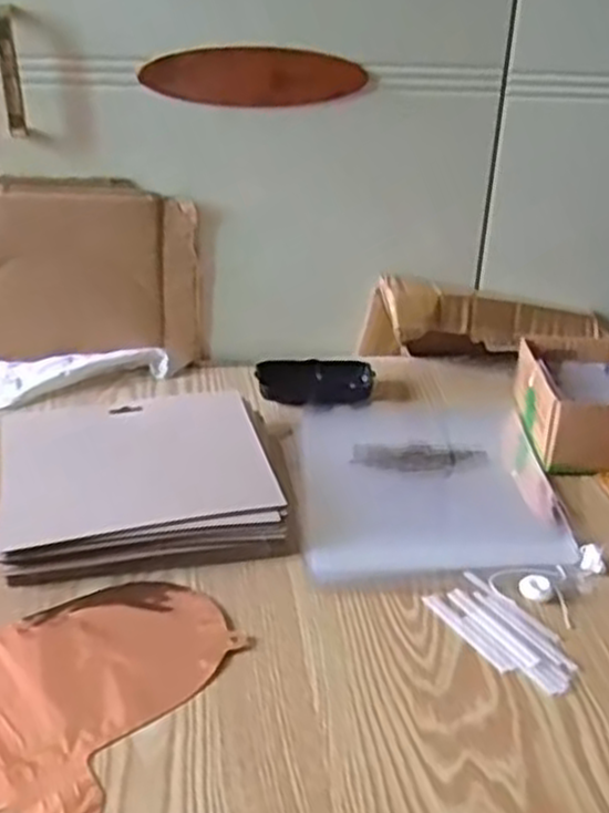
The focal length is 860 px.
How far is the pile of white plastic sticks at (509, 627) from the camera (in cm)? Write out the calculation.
Endpoints: (434, 594), (562, 694)
Actual span ~ 10.8 cm
Apparent span = sqrt((562 - 434)**2 + (694 - 594)**2) = 162 px
Depth = focal length * actual span / apparent span = 860 * 10.8 / 162 = 57.3 cm
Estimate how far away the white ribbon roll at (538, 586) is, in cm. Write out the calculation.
Endpoints: (517, 588), (554, 589)
Actual span ~ 2.6 cm
Apparent span = sqrt((554 - 517)**2 + (589 - 588)**2) = 37 px
Depth = focal length * actual span / apparent span = 860 * 2.6 / 37 = 60.4 cm
